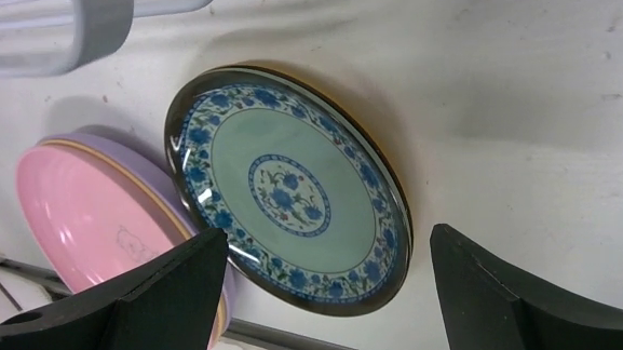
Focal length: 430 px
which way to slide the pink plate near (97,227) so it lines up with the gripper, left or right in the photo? right
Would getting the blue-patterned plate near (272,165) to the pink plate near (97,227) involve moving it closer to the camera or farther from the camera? farther
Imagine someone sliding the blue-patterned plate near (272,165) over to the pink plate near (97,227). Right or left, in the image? left
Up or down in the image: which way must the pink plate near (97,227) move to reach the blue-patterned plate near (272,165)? up
